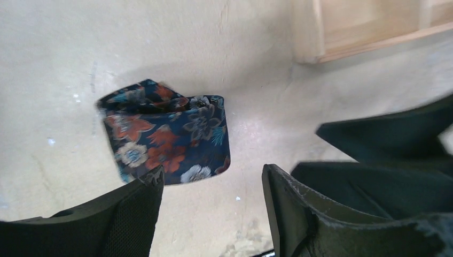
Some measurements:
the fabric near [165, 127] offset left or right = 4.2cm left
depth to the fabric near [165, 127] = 17.7cm
